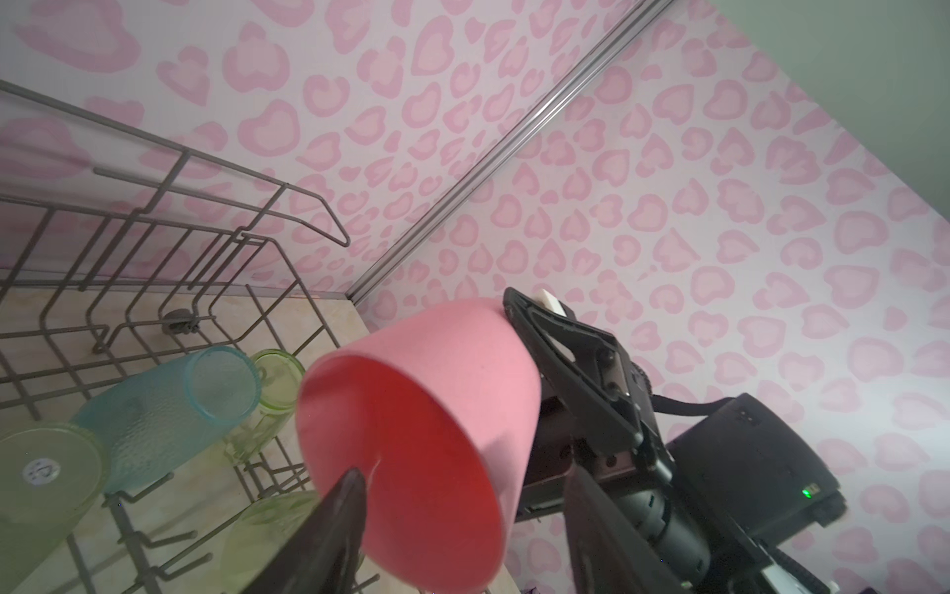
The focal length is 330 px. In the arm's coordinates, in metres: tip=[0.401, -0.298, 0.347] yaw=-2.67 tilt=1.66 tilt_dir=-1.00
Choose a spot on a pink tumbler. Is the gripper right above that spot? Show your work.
Pink tumbler: at (423, 370)
Going straight down, the gripper lands at: (459, 488)
Error right in the image: about -0.029 m
Error up in the image: about 0.009 m
Image right, in the arm's axes = (cos(yaw), sin(yaw)) = (cos(-2.67), sin(-2.67)) = (-0.891, -0.454)
Image up, in the arm's axes = (-sin(yaw), cos(yaw)) = (0.454, -0.891)
Move = error right * image right + error up * image up = -0.029 * (-0.891, -0.454) + 0.009 * (0.454, -0.891) = (0.030, 0.005) m
New position = tip + move = (0.401, -0.298) + (0.030, 0.005) = (0.431, -0.293) m
Length of the move = sqrt(0.030^2 + 0.005^2) = 0.030 m
Lined up (within 0.02 m)? 0.030 >= 0.02, so no
